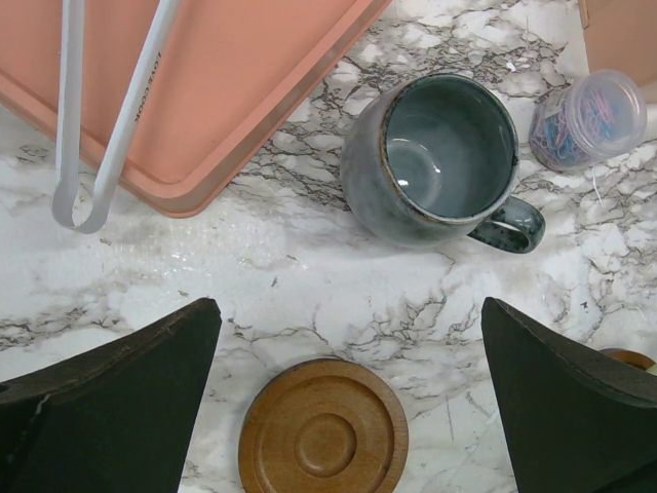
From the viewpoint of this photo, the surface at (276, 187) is 30 cm away.
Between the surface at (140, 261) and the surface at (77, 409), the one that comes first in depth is the surface at (77, 409).
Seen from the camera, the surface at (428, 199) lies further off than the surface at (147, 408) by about 20 cm.
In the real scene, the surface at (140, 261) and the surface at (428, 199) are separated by 19 cm, point to point.
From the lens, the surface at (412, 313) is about 31 cm away.
